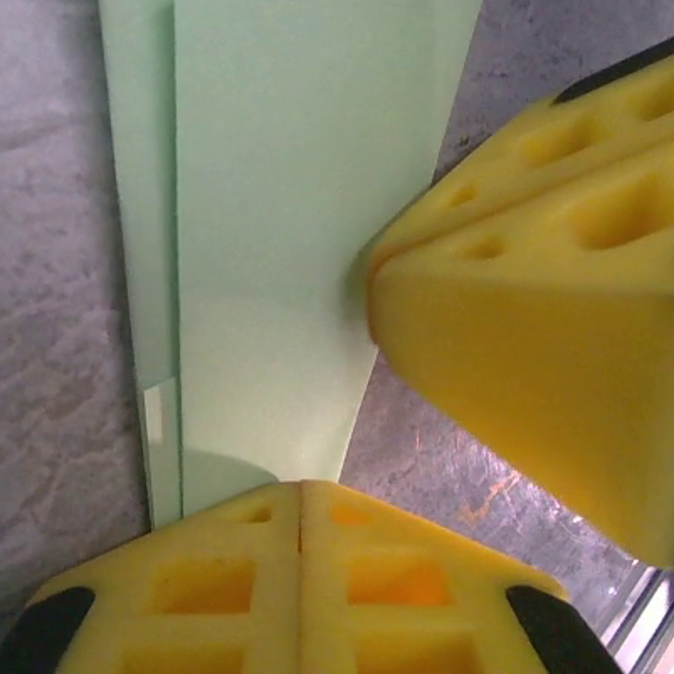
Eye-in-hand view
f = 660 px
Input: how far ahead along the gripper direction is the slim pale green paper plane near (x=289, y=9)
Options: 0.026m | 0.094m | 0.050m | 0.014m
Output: 0.014m
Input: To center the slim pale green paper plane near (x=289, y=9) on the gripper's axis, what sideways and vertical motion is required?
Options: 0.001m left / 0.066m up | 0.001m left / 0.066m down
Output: 0.001m left / 0.066m up
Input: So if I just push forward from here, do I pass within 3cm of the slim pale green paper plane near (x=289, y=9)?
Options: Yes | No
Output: No
